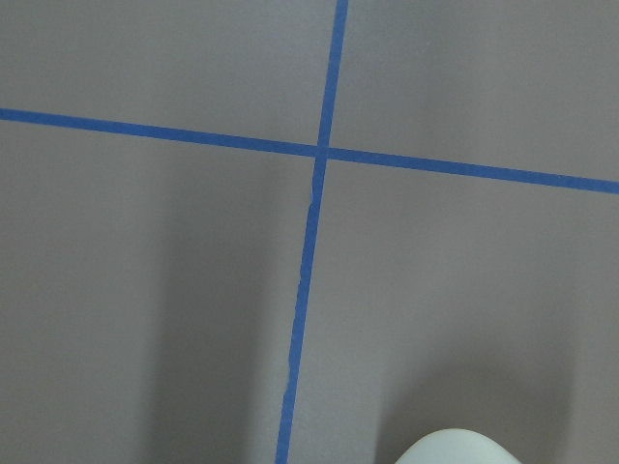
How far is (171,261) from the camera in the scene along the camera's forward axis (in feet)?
1.259

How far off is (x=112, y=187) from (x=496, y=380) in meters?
0.365

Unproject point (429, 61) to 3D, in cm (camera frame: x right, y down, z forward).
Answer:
(10.2, -14.5, 38.2)

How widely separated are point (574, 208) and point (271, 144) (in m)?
0.262

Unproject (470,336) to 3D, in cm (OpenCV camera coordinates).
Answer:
(13.4, 8.9, 37.4)

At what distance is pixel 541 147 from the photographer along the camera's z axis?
0.377m

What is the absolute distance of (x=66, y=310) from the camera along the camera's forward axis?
1.263 ft

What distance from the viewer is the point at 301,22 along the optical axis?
0.387 m

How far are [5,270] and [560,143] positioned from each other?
0.489m

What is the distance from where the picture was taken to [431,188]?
379 millimetres

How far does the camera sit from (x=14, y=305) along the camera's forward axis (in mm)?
386

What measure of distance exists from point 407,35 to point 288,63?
105 mm

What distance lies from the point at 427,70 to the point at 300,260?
0.643 ft

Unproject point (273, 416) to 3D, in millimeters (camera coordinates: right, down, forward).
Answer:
(-32, 156, 376)

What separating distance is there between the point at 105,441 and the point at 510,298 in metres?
0.363

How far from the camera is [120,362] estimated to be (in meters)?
0.382

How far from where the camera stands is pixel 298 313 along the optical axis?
0.379 metres

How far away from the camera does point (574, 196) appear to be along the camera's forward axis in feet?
1.231
